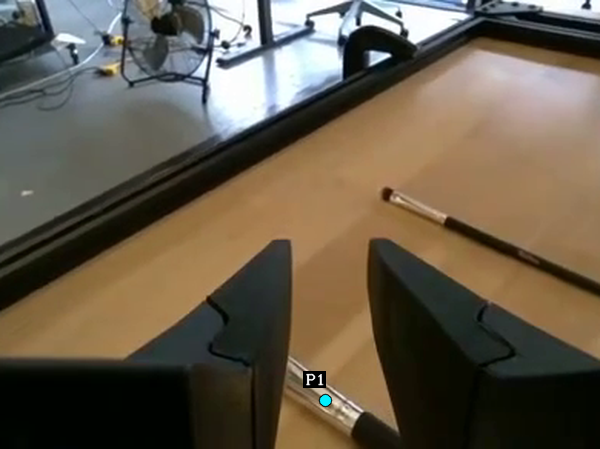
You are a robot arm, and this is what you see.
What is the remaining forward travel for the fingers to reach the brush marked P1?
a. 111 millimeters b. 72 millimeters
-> b
